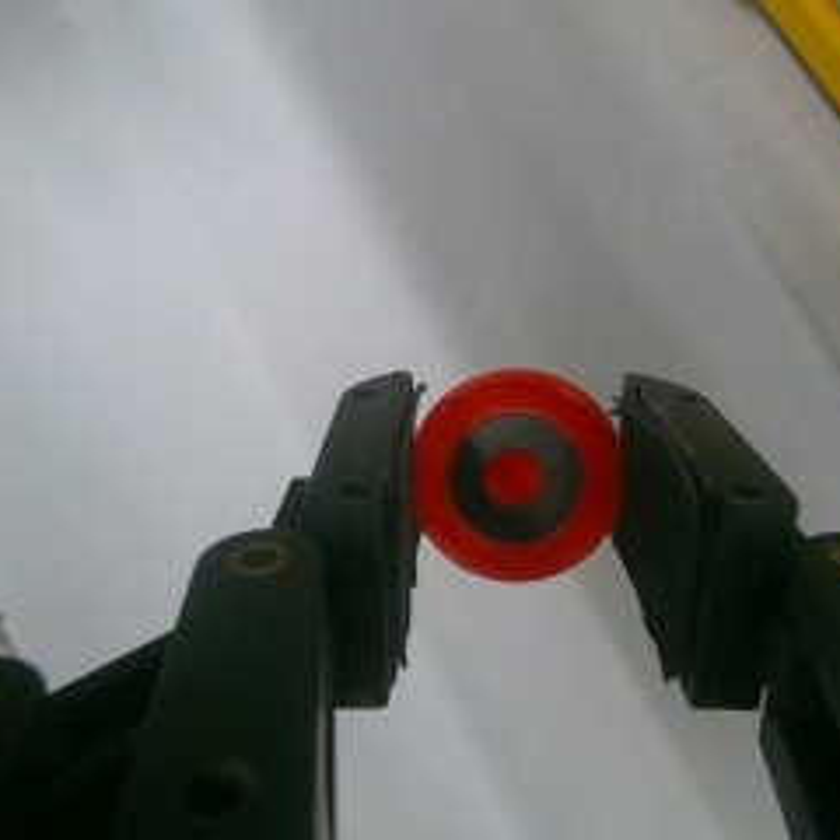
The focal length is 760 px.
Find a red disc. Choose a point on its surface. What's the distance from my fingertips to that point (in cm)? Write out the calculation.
Where the fingertips would meet: at (517, 463), depth ≈ 11.2 cm
Red disc: at (526, 393), depth ≈ 8.9 cm
Ahead = object depth - fingertip depth = 8.9 - 11.2 = -2.3 cm
Right of the fingertips ≈ -0.1 cm
Down from the fingertips ≈ -1.0 cm
Total distance = √(ahead² + right² + down²) = √((-2.3)² + (-0.1)² + (-1.0)²) = 2.5 cm
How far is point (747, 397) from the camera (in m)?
0.238
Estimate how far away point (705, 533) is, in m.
0.075
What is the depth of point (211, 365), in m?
0.241
